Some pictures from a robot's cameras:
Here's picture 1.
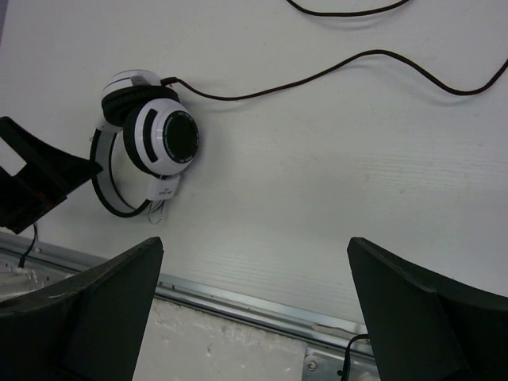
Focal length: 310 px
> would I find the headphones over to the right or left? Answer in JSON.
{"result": "left"}
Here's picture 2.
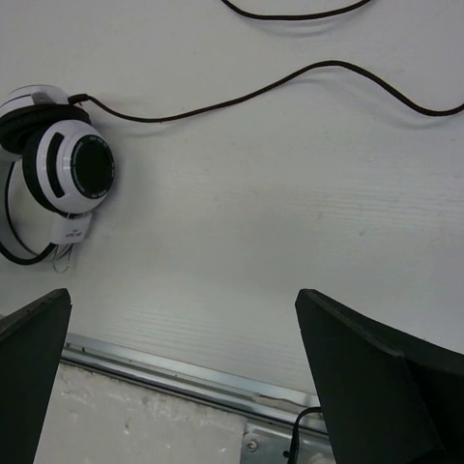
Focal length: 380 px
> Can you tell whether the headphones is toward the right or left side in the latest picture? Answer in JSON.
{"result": "left"}
